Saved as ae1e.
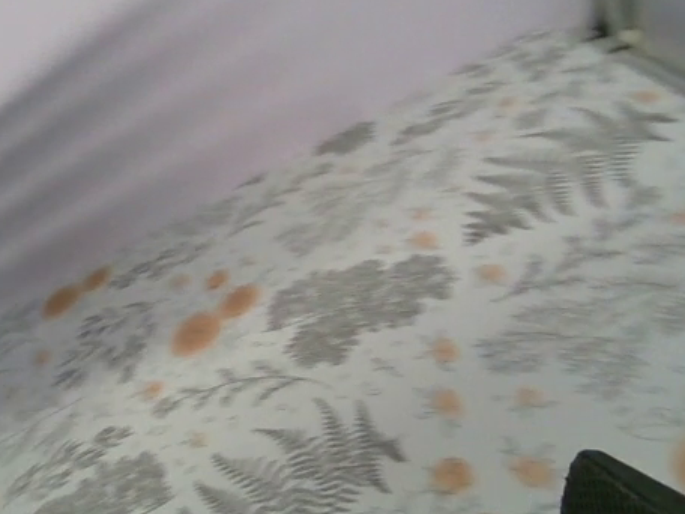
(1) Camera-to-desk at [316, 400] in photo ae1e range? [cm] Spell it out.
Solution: Thirty-nine centimetres.
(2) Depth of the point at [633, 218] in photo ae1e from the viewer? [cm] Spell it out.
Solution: Forty-one centimetres.
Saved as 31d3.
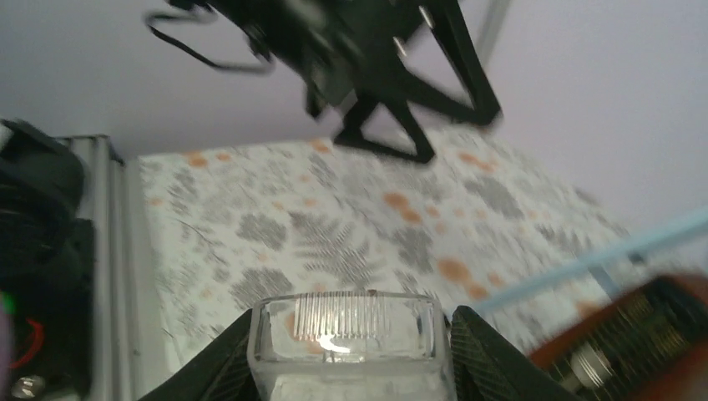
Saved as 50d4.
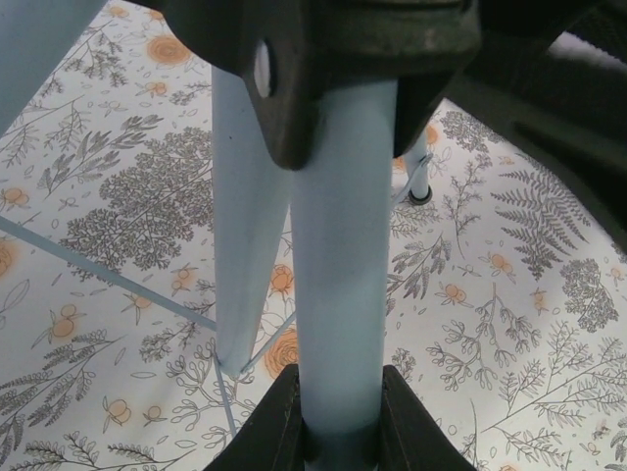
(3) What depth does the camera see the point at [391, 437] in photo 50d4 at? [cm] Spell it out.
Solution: Six centimetres.
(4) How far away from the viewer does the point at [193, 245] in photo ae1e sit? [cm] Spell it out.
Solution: Fifty-five centimetres.
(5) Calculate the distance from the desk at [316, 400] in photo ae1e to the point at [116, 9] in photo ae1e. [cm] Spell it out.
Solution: Thirty-three centimetres.
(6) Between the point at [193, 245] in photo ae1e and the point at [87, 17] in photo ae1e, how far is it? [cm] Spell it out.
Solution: Twenty centimetres.
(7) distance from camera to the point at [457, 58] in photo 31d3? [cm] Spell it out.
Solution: Eighteen centimetres.
